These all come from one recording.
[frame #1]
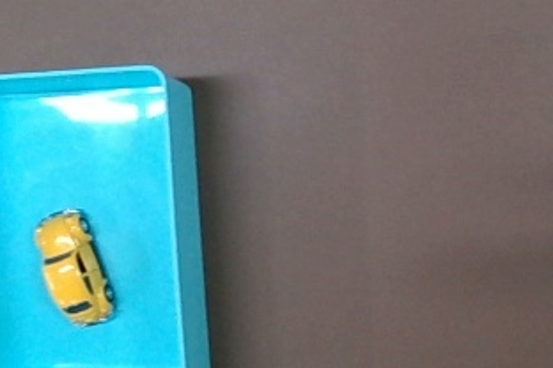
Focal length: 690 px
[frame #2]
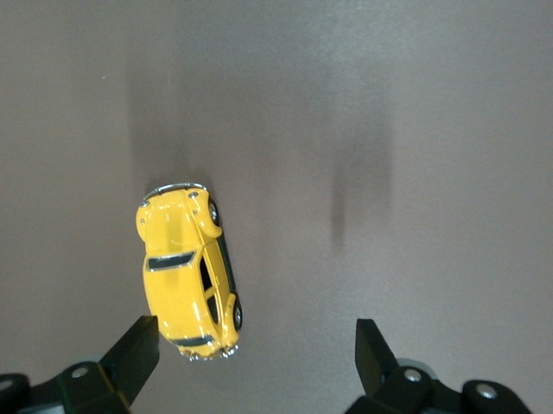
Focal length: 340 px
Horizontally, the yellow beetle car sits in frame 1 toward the left.
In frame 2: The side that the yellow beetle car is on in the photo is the left.
